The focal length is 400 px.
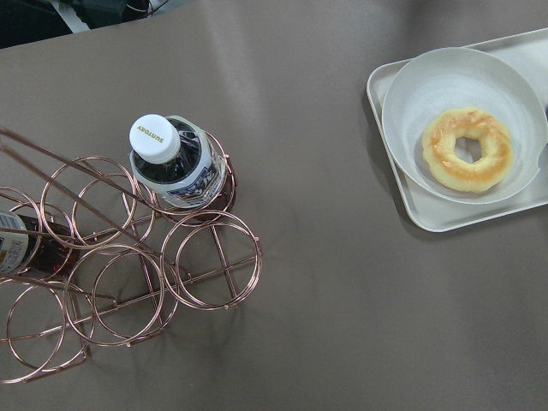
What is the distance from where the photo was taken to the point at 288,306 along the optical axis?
0.449 meters

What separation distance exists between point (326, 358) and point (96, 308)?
0.819 feet

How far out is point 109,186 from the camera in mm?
478

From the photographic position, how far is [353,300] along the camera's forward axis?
1.478 ft

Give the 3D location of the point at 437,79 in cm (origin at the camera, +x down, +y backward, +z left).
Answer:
(-16.3, -50.4, -20.6)

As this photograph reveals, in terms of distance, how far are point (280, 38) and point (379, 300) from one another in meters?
0.353

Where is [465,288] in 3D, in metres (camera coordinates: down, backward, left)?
(0.092, -0.454, -0.218)

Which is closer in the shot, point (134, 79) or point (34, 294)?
point (34, 294)

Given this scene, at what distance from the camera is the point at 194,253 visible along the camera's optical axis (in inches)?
18.17

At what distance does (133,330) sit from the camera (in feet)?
1.453

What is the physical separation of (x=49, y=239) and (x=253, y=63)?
316 millimetres

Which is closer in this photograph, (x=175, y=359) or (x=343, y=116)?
(x=175, y=359)

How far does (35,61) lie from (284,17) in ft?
1.082

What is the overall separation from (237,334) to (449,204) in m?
0.290

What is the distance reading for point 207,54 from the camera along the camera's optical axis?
51.7cm

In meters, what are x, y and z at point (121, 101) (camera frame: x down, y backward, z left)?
(-0.134, -0.502, 0.193)

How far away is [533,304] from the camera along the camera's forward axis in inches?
17.74

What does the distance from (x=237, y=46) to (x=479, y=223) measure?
0.374 metres

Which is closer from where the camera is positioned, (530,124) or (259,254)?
(259,254)

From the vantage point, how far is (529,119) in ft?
1.596

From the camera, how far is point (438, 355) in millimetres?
438
